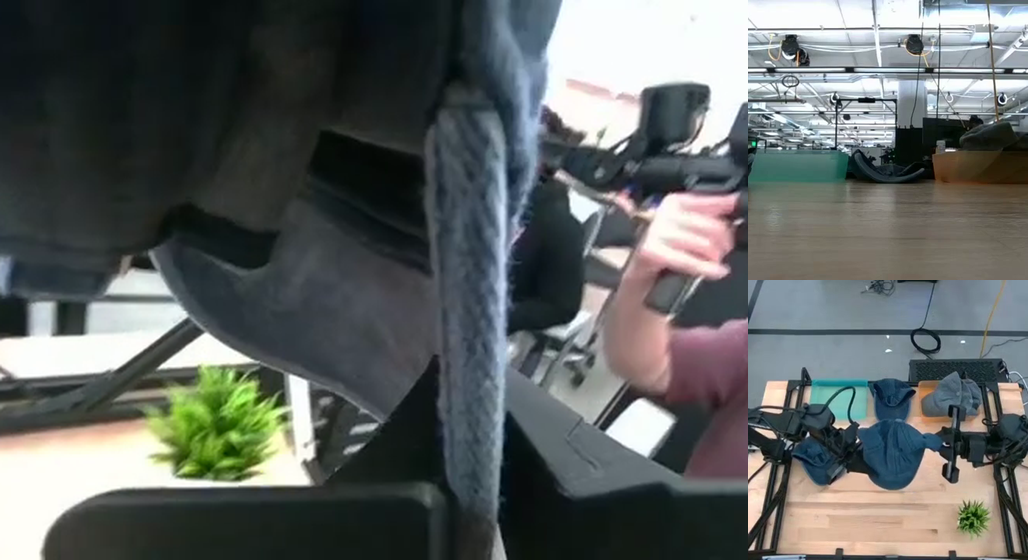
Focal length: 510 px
| closest to lens, the hat near [467, 312] or the spot at pixel [719, 204] | the hat near [467, 312] |
| camera range to the spot at pixel [118, 437] | 59 cm |
| camera depth of the spot at pixel [33, 489] | 51 cm |
| foreground pick, the spot at pixel [158, 350] vs the spot at pixel [30, 120] | the spot at pixel [30, 120] |
